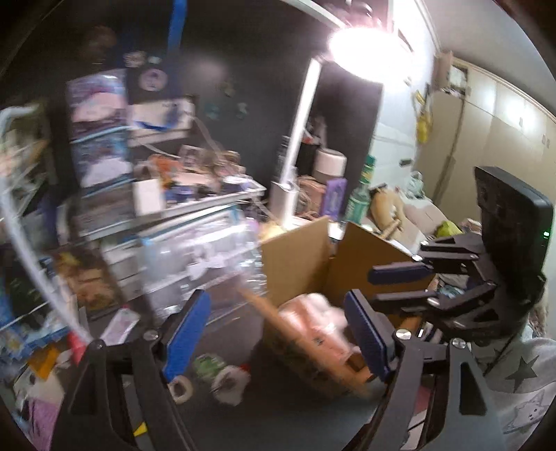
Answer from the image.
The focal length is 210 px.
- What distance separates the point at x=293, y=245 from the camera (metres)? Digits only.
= 0.266
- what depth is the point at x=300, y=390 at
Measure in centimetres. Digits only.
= 24.7
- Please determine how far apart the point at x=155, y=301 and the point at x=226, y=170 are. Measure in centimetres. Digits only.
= 29.3
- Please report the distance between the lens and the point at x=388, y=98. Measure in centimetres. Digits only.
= 95.0
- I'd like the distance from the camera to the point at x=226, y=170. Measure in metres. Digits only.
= 0.428
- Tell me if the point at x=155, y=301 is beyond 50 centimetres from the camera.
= No
